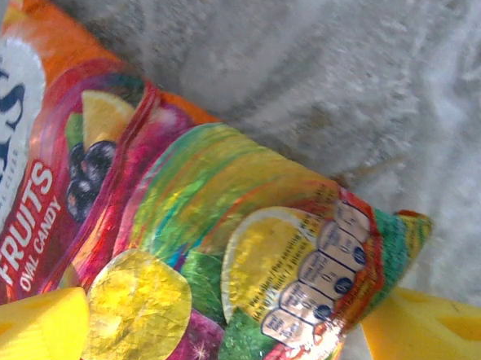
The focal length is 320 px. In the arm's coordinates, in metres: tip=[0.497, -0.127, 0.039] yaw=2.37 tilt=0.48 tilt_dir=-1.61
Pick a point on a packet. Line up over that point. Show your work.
Packet: pixel (221, 259)
Going straight down, the gripper lands at: (224, 300)
Offset right in the picture ≈ 0.004 m
Offset up in the picture ≈ 0.018 m
Picture right, in the arm's axes = (cos(yaw), sin(yaw)) = (cos(2.37), sin(2.37)) = (-0.717, 0.697)
Picture up, in the arm's axes = (-sin(yaw), cos(yaw)) = (-0.697, -0.717)
Move = offset right × picture right + offset up × picture up = 0.004 × (-0.717, 0.697) + 0.018 × (-0.697, -0.717) = (-0.015, -0.010) m
Target = tip + move = (0.497, -0.127) + (-0.015, -0.010) = (0.482, -0.137) m
Length of the move = √((-0.015)² + (-0.010)²) = 0.018 m
Already lined up (within 0.02 m)? 0.018 < 0.02, so yes
